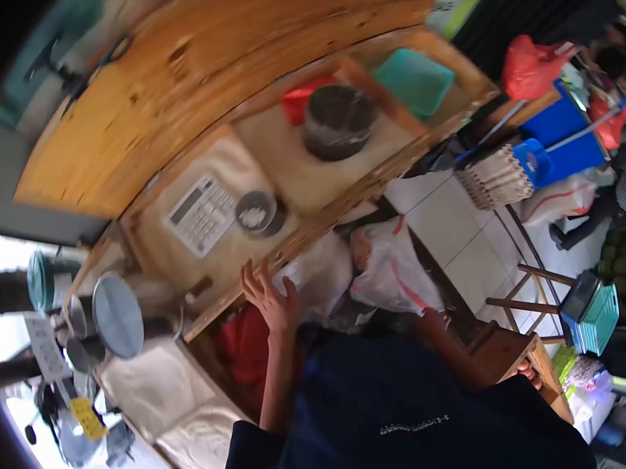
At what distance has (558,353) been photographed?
103.0 cm

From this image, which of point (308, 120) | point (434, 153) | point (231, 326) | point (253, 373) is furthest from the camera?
point (434, 153)

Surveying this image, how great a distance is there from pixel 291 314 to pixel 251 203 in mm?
281

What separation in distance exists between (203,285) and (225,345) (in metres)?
0.234

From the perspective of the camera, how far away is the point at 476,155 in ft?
4.013

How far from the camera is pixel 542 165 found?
0.918 meters

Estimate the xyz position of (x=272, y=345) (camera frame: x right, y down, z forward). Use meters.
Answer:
(-0.083, 0.210, 0.447)

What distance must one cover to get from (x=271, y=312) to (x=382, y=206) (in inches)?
40.64

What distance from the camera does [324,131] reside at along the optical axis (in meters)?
0.568

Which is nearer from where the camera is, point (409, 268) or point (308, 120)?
point (308, 120)

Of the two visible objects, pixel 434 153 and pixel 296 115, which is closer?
pixel 296 115

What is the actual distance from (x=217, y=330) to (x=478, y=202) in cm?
159.0

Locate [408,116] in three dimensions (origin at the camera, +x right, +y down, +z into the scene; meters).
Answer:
(0.296, -0.394, 0.719)

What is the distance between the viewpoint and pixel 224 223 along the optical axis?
0.658 m

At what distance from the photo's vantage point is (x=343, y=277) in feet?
3.810

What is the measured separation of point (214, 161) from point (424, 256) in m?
1.176

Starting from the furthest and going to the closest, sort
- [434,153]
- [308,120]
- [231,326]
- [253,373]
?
[434,153], [231,326], [253,373], [308,120]

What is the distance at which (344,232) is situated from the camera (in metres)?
1.328

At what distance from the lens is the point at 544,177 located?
93.4 cm

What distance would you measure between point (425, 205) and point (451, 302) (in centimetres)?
85.8

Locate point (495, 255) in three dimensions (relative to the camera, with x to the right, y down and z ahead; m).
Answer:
(1.182, 0.129, 1.335)

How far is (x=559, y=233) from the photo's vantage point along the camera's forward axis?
1.228 meters
